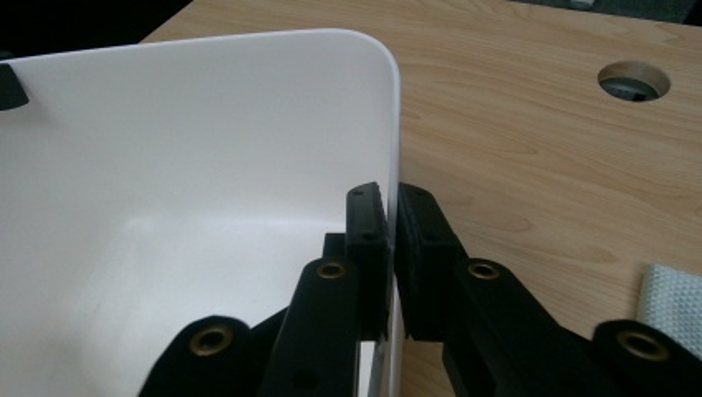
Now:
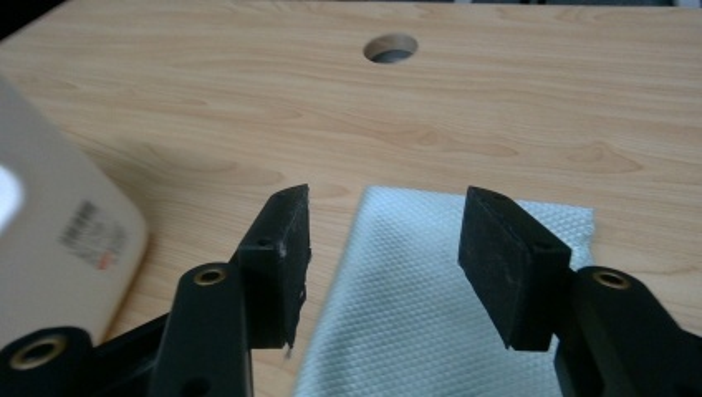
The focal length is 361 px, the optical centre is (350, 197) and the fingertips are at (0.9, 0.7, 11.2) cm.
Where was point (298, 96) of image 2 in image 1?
[529, 127]
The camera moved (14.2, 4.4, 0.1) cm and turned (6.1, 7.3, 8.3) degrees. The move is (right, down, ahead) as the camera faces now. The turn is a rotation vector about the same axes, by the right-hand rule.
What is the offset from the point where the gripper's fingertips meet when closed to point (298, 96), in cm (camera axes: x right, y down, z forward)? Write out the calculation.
Match in image 1: (529, 127)
Lens distortion: small
Corrected for the turn = (529, 127) rotated by (-6.1, -7.3, -8.3) degrees = (464, 149)
Disparity in x = 464 - 298 = 166 px
Pixels from centre = 464 - 350 = 114 px
Depth = (focal length · move right - pixels from centre · move ahead) / disparity = (361 · 14.2 - 114 · 0.1) / 166 = (5126.2 - 11.4) / 166 = 5114.8 / 166 = 30.8 cm
Right of the camera = (x - centre x) · depth / focal length = (298 - 350) · 30.8 / 361 = -4.4 cm
Down from the camera = (y - centre y) · depth / focal length = (96 - 197) · 30.8 / 361 = -8.6 cm
Offset = (right, down, depth) - fingertips = (-4.4, -8.6, 30.8) - (0.9, 0.7, 11.2) = (-5.3, -9.3, 19.6) cm
Would closing now pinch that exact spot? no
